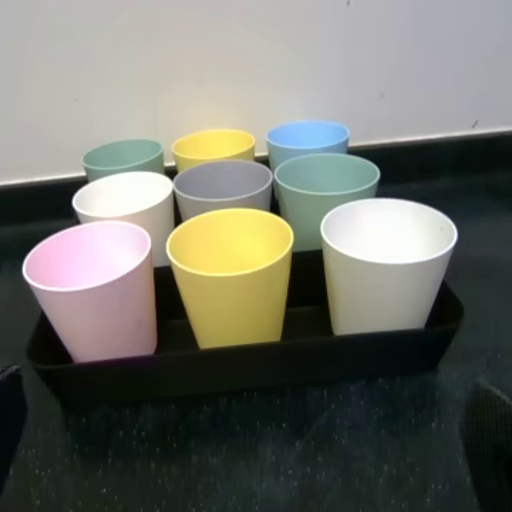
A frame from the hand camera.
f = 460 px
**Which is at less depth: the green cup at pixel column 327, row 195 or the off-white cup at pixel column 388, row 268?**
off-white cup

**Is the pink cup at pixel column 94, row 290 more than 30 mm wide, edge to edge?**
Yes

**depth of the pink cup at pixel column 94, row 290
(Unit: mm) Digits only.**
247

**Distance of the black tray at pixel column 243, row 369 from the lens, in mm? Digits only.**
271

